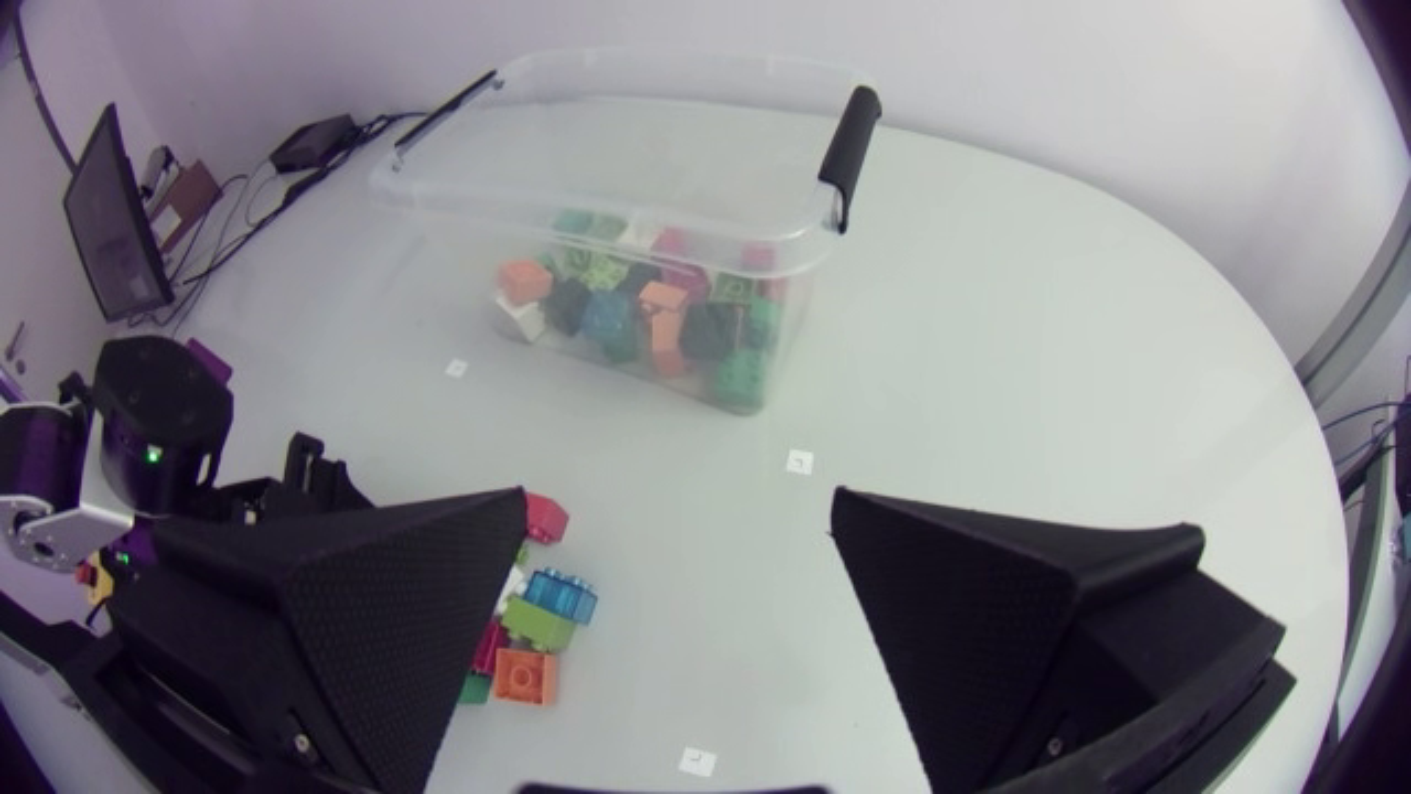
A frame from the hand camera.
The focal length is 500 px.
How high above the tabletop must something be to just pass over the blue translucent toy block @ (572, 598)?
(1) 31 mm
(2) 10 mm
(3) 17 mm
1
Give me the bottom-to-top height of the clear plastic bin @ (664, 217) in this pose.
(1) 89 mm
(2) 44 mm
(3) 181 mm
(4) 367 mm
3
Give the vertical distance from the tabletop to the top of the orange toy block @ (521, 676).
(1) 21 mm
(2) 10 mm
1
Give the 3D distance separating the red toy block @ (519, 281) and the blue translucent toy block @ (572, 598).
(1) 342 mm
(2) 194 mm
2
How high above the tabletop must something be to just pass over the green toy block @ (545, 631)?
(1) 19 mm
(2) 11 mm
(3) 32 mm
3
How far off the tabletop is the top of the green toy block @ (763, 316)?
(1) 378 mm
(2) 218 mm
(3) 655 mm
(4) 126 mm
4
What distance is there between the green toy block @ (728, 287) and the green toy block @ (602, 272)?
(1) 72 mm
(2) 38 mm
1
